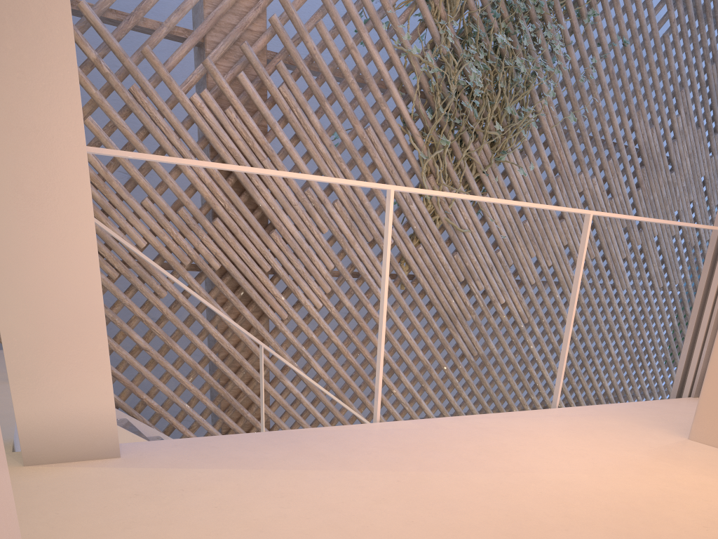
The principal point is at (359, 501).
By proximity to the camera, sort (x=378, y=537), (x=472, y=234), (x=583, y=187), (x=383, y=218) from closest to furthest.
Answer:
(x=378, y=537) < (x=472, y=234) < (x=583, y=187) < (x=383, y=218)

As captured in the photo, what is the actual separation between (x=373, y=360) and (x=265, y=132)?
1.06 meters

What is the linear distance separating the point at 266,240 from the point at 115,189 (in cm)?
59

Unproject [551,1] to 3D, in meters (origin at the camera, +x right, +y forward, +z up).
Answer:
(0.93, 2.77, 2.40)

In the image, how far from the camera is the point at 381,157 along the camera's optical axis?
8.41 feet

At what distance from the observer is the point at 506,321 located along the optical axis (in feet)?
10.9

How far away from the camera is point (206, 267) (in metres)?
2.30

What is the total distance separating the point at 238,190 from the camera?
2.36m

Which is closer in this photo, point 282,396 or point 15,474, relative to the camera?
point 15,474

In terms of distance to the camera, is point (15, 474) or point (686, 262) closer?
point (15, 474)

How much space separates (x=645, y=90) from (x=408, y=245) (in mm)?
1884

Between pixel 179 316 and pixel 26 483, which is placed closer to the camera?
pixel 26 483

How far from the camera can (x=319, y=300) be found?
271 centimetres

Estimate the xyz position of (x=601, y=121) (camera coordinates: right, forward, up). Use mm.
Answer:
(1349, 3212, 2113)

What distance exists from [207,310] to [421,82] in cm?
138

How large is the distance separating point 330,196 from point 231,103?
1.89 meters

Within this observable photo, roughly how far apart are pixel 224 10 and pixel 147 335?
1.19 m

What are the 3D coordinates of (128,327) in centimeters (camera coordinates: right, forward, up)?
(-89, 222, 67)

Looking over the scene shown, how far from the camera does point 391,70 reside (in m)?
3.83

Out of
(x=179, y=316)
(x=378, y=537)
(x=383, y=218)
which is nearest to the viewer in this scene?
(x=378, y=537)

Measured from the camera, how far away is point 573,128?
3.10 meters

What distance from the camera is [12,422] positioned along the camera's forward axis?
1.19m

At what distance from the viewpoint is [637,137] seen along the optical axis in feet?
11.2
